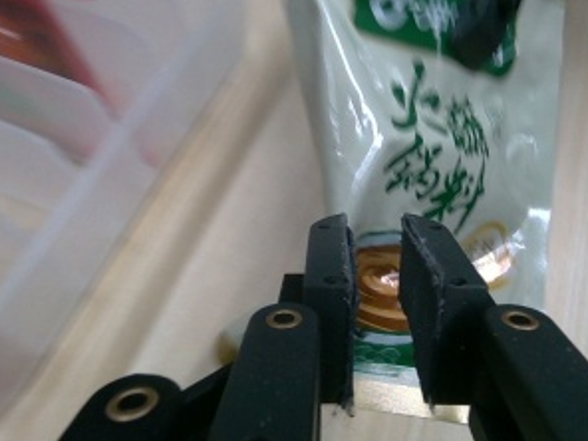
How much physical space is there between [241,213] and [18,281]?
88mm

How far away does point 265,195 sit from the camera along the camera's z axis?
0.201 meters

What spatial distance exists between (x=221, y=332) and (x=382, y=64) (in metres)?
0.117

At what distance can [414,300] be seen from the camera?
0.092m

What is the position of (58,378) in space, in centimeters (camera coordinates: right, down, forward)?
(-8.6, 5.8, 16.6)

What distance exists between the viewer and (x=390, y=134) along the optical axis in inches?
5.88

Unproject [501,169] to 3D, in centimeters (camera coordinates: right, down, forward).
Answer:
(8.0, -2.0, 15.9)

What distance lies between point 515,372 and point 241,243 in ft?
0.469

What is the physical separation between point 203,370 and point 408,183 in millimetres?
103

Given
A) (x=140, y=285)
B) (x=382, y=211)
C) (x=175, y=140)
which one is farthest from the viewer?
(x=175, y=140)

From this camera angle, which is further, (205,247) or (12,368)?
(205,247)

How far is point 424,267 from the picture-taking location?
0.086 meters

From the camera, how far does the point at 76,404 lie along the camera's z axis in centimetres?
16.1

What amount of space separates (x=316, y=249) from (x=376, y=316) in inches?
1.78

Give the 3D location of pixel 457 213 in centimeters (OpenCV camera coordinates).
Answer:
(6.2, -0.3, 15.6)

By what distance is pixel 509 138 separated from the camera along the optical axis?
0.159 metres

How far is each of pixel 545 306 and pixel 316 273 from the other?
13.6 centimetres

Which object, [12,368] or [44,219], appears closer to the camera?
[12,368]

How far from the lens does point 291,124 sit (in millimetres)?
220

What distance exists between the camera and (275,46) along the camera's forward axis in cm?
24.8

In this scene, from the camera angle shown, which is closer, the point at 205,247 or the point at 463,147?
the point at 463,147

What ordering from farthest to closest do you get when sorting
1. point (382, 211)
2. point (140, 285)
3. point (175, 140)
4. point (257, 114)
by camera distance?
point (257, 114) → point (175, 140) → point (140, 285) → point (382, 211)

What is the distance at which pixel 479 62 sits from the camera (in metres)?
0.151
